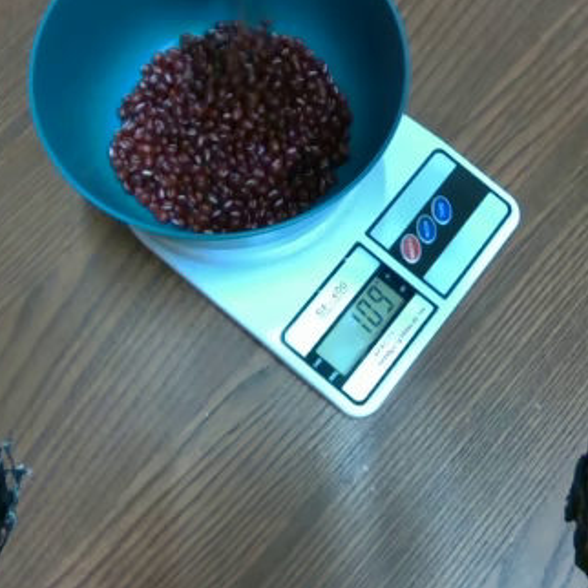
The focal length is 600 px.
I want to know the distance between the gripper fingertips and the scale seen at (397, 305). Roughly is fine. Approximately 22 cm.
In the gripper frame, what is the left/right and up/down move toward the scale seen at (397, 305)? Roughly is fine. Right by 5 cm, then down by 9 cm.
